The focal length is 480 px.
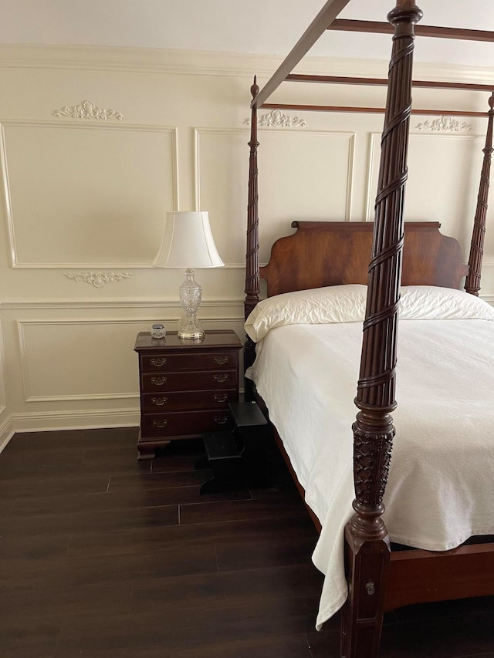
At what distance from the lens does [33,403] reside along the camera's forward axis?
328 cm

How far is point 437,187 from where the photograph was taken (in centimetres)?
346

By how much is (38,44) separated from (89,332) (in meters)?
1.76

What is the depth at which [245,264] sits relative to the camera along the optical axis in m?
3.35

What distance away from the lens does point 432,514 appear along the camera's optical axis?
1.46 m

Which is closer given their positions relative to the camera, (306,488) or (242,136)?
(306,488)

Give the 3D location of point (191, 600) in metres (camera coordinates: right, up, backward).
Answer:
(-0.21, -1.04, -1.84)

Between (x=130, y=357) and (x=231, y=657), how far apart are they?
210cm

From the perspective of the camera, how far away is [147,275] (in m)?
3.25

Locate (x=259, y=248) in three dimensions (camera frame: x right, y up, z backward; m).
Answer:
(0.09, 0.56, -3.34)

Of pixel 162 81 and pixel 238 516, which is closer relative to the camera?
pixel 238 516

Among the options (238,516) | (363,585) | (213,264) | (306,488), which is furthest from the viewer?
(213,264)

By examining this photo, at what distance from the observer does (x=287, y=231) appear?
11.0 feet

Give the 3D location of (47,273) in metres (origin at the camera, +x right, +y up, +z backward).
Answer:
(-1.31, 0.36, -3.15)

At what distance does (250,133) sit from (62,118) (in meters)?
1.18

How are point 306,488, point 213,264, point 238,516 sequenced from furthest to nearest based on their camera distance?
point 213,264 > point 238,516 > point 306,488

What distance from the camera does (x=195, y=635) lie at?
1686mm

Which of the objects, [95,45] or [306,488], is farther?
[95,45]

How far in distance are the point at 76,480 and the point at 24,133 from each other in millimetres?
2120

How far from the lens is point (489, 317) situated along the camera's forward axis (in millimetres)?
3100

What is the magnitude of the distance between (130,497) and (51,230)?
1.76 m

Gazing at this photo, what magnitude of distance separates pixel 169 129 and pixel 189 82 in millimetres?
320

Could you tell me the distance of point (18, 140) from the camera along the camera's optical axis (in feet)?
9.78
